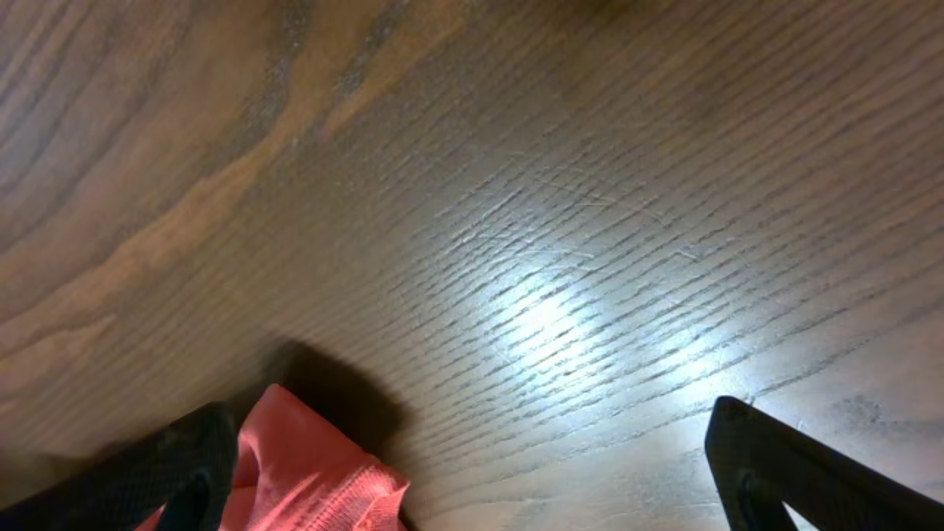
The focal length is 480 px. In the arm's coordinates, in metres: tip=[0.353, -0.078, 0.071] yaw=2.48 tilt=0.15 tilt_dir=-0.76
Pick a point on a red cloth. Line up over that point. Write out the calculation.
Red cloth: at (313, 486)
Where the gripper would land: (504, 270)
Error right in the picture ~ -0.067 m
Error up in the picture ~ -0.083 m
Picture right, in the arm's axes = (cos(yaw), sin(yaw)) = (cos(2.48), sin(2.48)) = (-0.789, 0.614)
Picture up, in the arm's axes = (-sin(yaw), cos(yaw)) = (-0.614, -0.789)
Move = error right * picture right + error up * picture up = -0.067 * (-0.789, 0.614) + (-0.083) * (-0.614, -0.789) = (0.104, 0.024) m
New position = tip + move = (0.353, -0.078) + (0.104, 0.024) = (0.457, -0.054) m
Distance to move = sqrt(0.104**2 + 0.024**2) = 0.107 m
Lined up to begin with (within 0.02 m)? 0.107 >= 0.02, so no
